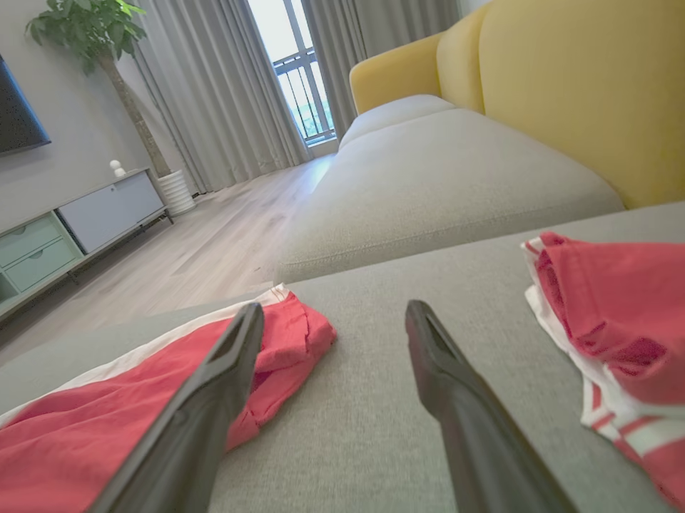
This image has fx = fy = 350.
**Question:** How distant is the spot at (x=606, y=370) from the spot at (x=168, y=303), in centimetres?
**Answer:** Approx. 159.8 centimetres.

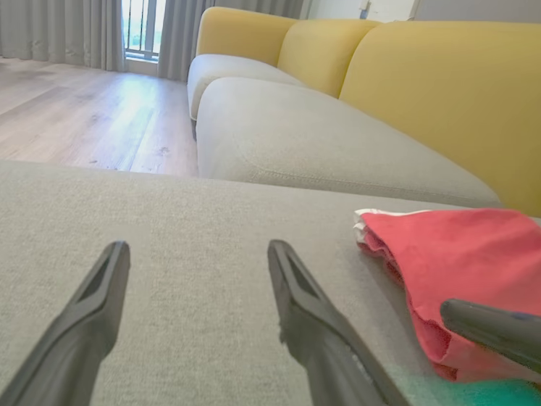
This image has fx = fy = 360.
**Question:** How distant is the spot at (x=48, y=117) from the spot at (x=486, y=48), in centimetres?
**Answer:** Approx. 179.8 centimetres.

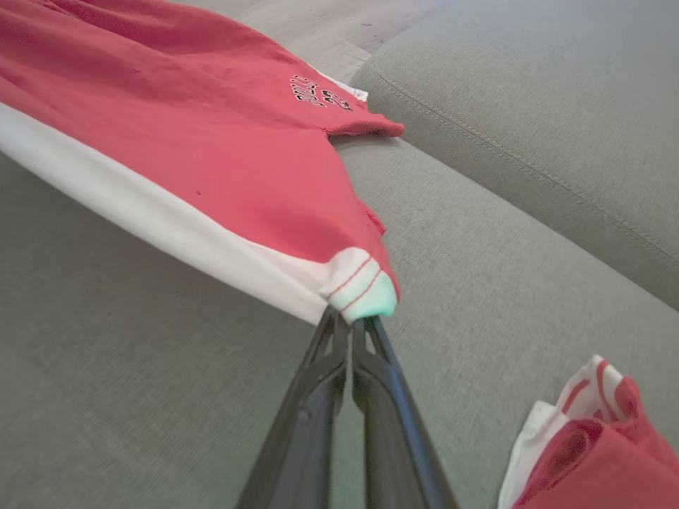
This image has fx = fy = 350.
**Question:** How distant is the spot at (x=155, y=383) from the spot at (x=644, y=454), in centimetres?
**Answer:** Approx. 21.8 centimetres.

